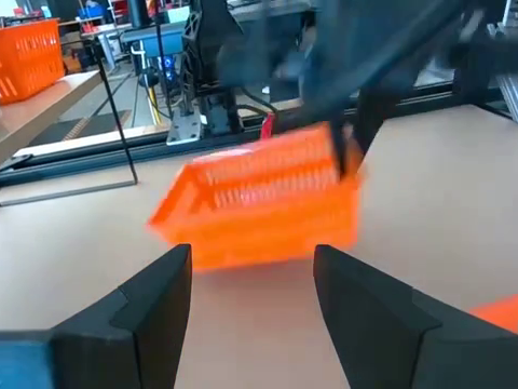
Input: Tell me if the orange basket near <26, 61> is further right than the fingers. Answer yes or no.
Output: No.
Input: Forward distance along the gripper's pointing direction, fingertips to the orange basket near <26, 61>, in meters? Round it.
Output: Around 0.24 meters.
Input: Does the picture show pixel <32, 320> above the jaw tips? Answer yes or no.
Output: No.
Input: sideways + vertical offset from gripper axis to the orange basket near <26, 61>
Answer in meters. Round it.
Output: Left by 0.19 meters and up by 0.06 meters.
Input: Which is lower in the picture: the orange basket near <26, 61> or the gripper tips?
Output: The gripper tips.
